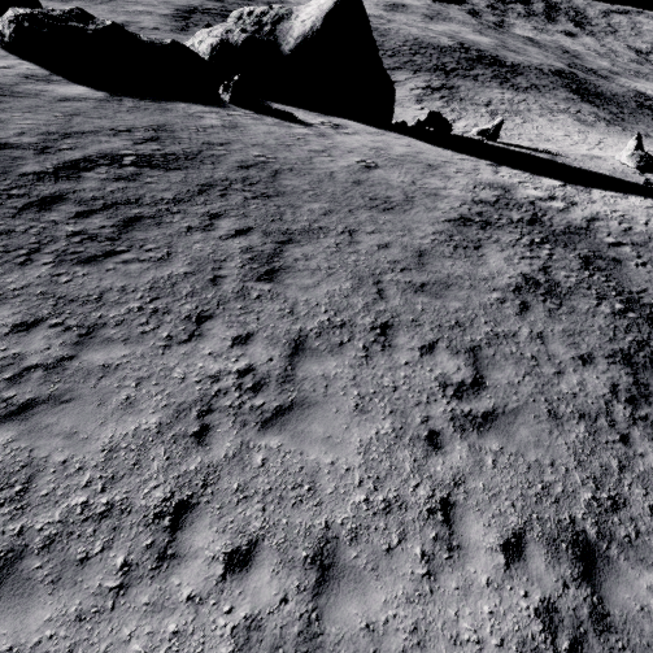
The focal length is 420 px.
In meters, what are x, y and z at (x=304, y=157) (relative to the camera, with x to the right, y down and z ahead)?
(-0.93, -6.59, 16.11)

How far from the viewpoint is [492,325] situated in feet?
35.2

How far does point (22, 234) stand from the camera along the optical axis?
9183 mm

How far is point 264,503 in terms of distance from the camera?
20.3ft

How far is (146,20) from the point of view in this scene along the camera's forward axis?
4683 centimetres

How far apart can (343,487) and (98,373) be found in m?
4.68

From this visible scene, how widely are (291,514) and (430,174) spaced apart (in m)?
15.8

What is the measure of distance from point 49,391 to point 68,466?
59.6 inches

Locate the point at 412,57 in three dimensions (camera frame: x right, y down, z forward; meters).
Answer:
(12.49, -40.16, 62.78)

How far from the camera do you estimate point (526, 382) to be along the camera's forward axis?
31.1ft

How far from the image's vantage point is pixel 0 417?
6121 millimetres

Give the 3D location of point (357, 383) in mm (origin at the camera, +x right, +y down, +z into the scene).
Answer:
(577, 1129, 8341)

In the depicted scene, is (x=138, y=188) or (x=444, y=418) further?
(x=138, y=188)

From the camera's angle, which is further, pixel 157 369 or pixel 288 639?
pixel 157 369

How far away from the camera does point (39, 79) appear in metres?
16.2

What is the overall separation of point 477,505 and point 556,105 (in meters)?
68.5

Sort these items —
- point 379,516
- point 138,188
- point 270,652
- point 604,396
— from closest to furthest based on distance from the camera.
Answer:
point 270,652 → point 379,516 → point 604,396 → point 138,188

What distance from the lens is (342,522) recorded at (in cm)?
626

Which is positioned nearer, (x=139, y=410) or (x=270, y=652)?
(x=270, y=652)

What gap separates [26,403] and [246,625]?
15.6ft

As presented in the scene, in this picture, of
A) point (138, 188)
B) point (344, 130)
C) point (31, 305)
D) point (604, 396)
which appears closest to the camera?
point (31, 305)

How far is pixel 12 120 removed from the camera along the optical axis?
42.1 ft

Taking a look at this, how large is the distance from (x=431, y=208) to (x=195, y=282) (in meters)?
9.35
